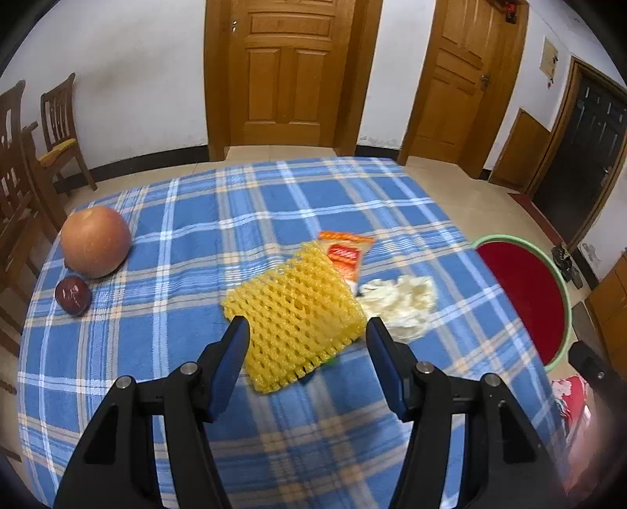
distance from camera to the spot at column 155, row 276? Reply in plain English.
The camera is separated from the spot at column 155, row 276 by 18.3 centimetres.
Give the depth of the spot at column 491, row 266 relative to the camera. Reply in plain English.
Along the camera's viewing axis, the spot at column 491, row 266 is 34.9 centimetres out.
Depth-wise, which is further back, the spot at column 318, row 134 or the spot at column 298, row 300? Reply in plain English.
Comparing the spot at column 318, row 134 with the spot at column 298, row 300, the object at greater depth is the spot at column 318, row 134.
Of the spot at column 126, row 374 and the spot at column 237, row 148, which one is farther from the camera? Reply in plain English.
Depth comparison of the spot at column 237, row 148 and the spot at column 126, row 374: the farther is the spot at column 237, row 148.
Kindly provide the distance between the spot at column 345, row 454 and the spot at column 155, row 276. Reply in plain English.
The Euclidean distance from the spot at column 345, row 454 to the spot at column 155, row 276 measures 20.5 centimetres.
